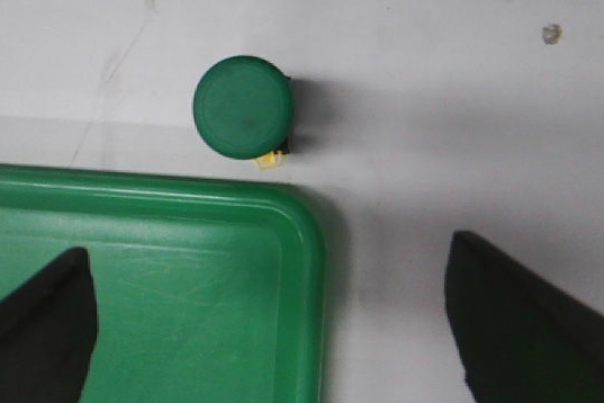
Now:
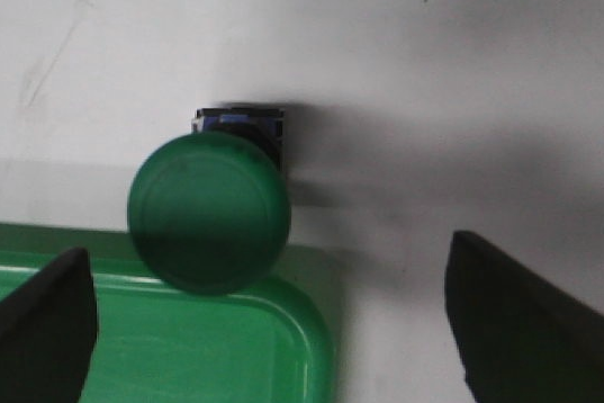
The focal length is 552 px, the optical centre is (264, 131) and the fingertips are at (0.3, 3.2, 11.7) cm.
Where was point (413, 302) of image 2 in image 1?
[387, 228]
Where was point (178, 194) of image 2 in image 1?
[225, 91]
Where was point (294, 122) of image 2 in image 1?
[299, 91]
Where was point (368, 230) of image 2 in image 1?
[352, 172]
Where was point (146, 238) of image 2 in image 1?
[205, 119]
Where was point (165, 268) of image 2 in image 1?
[216, 137]
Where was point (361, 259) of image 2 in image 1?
[347, 194]
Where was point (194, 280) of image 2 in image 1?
[232, 145]
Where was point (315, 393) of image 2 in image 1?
[312, 278]
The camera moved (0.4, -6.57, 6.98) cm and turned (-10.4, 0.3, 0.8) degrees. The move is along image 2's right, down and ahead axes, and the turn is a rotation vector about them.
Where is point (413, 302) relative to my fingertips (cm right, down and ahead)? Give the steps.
In image 1: (387, 228)
Lens distortion: small
Corrected for the turn = (387, 228) rotated by (10.4, -0.3, -0.8) degrees = (383, 125)
Shift in y = 125 - 302 = -177 px
Pixels from centre = 125 - 131 = -6 px
Depth = (focal length * move down - pixels from centre * move ahead) / shift = (552 * (-6.57) - (-6) * 6.98) / (-177) = (-3626.64 - (-41.88)) / (-177) = -3584.76 / (-177) = 20.3 cm
Right of the camera = (x - centre x) * depth / focal length = (413 - 264) * 20.3 / 552 = 5.5 cm
Down from the camera = (y - centre y) * depth / focal length = (302 - 131) * 20.3 / 552 = 6.3 cm
Offset = (right, down, depth) - fingertips = (5.5, 6.3, 20.3) - (0.3, 3.2, 11.7) = (5.2, 3.1, 8.6) cm
Between the fingers? no
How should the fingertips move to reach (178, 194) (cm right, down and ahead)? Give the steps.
In image 1: (225, 91)
Lens distortion: small
Corrected for the turn = (225, 91) rotated by (10.4, -0.3, -0.8) degrees = (220, -12)
Shift in y = -12 - 194 = -206 px
Pixels from centre = -12 - 131 = -143 px
Depth = (focal length * move down - pixels from centre * move ahead) / shift = (552 * (-6.57) - (-143) * 6.98) / (-206) = (-3626.64 - (-998.14)) / (-206) = -2628.5 / (-206) = 12.8 cm
Right of the camera = (x - centre x) * depth / focal length = (178 - 264) * 12.8 / 552 = -2.0 cm
Down from the camera = (y - centre y) * depth / focal length = (194 - 131) * 12.8 / 552 = 1.5 cm
Offset = (right, down, depth) - fingertips = (-2.0, 1.5, 12.8) - (0.3, 3.2, 11.7) = (-2.3, -1.7, 1.1) cm
Between the fingers? no
